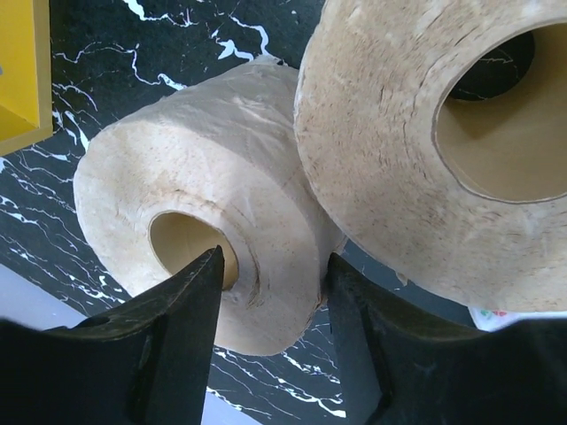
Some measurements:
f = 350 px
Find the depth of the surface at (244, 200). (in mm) 115 mm
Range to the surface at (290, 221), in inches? 4.5 in
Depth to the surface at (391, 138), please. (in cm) 8.8 cm
